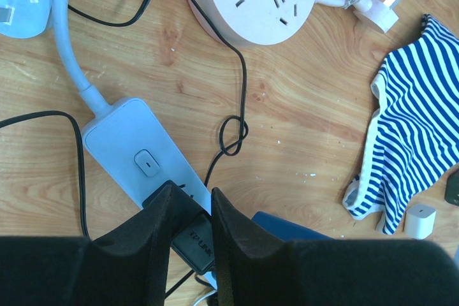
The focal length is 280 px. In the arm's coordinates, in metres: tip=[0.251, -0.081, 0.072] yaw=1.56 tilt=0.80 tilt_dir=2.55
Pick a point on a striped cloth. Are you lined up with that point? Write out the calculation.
Striped cloth: pixel (410, 153)
Going straight down, the gripper lands at: (165, 172)
Offset right in the picture: about 0.351 m
Offset up in the picture: about -0.022 m (measured parallel to the ground, though from here the point appears above the landing spot)
Picture right, in the arm's axes = (cos(yaw), sin(yaw)) = (cos(1.56), sin(1.56)) = (0.011, 1.000)
Picture up, in the arm's axes = (-sin(yaw), cos(yaw)) = (-1.000, 0.011)
Move = offset right * picture right + offset up * picture up = 0.351 * (0.011, 1.000) + (-0.022) * (-1.000, 0.011) = (0.026, 0.351) m
Goal = tip + move = (0.251, -0.081) + (0.026, 0.351) = (0.277, 0.270) m
Length of the move = sqrt(0.026^2 + 0.351^2) = 0.352 m
Lined up (within 0.02 m)? 0.352 >= 0.02, so no
